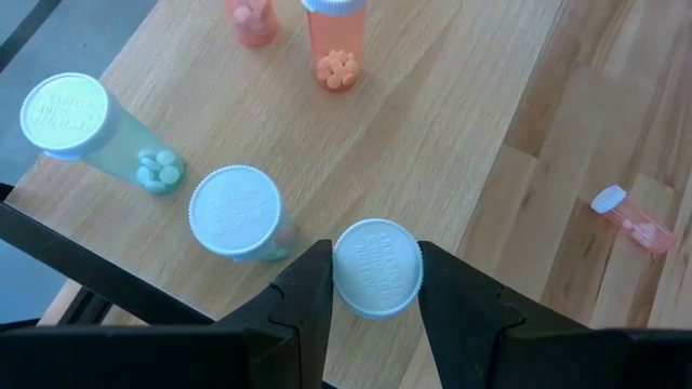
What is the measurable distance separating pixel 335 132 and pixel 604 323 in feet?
0.924

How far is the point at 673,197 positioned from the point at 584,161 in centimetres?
8.3

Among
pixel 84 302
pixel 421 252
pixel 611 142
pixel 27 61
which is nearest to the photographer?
pixel 421 252

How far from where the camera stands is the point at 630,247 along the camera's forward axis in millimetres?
302

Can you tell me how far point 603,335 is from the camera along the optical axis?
4.0 centimetres

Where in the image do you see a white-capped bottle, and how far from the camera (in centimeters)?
(376,268), 9.5 centimeters

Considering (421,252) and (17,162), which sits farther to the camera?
(17,162)

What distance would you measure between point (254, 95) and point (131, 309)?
10.8 centimetres

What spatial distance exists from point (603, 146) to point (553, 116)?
0.054 metres

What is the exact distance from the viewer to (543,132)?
0.327 m

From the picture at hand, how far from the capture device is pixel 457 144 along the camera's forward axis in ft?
0.555

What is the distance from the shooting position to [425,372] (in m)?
0.274

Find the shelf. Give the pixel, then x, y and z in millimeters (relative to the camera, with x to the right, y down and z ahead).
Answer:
(434, 129), at (42, -33, 171)

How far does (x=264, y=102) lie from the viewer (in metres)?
0.173

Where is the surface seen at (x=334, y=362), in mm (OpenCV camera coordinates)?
(-6, 69, 145)

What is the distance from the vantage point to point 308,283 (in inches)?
2.94

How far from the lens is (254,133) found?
0.169 m

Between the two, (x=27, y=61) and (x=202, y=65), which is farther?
(x=27, y=61)

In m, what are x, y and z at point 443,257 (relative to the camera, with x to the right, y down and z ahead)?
(0.025, 0.016, 0.092)

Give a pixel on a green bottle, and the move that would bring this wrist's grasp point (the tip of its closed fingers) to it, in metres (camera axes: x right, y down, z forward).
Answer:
(92, 132), offset (-0.086, -0.038, -0.007)

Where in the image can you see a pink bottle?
(631,219)
